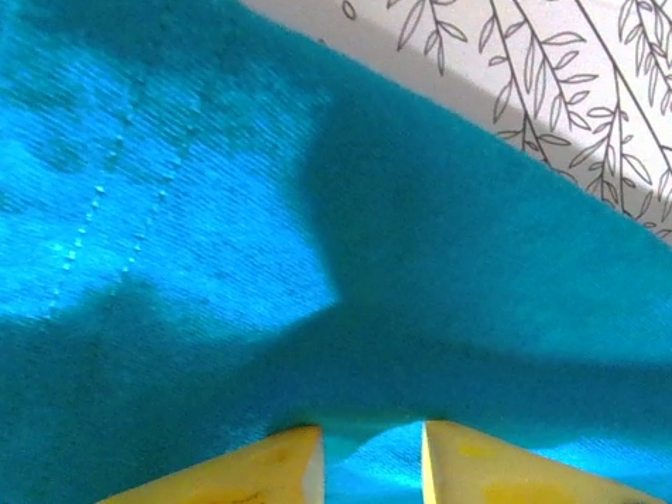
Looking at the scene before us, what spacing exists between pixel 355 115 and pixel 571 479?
0.054 meters

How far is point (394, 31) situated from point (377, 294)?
41 millimetres

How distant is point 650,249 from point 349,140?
0.182 ft

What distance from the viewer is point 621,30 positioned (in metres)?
0.094

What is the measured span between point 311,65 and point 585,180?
0.205 feet

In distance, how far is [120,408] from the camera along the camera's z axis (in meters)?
0.080

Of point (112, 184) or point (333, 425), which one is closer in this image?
point (112, 184)

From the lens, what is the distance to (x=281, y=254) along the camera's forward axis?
0.076 m

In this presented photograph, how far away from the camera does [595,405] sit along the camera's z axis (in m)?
0.097

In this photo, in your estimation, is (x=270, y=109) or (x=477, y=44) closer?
(x=270, y=109)

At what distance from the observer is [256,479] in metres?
0.073

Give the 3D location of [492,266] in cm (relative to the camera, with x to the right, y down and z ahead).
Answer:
(2.4, 0.2, 8.3)

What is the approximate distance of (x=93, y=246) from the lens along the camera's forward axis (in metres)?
0.069

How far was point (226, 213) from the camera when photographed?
7.1 centimetres

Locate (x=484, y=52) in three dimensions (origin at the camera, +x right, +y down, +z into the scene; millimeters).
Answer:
(25, -33, 89)

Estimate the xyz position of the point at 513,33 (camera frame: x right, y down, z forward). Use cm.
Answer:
(2.9, -3.6, 9.0)

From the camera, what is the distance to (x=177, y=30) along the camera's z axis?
2.38 inches

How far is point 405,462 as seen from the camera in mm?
97

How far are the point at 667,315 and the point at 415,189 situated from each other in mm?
54

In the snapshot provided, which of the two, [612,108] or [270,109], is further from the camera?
[612,108]

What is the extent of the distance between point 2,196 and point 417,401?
6.5cm
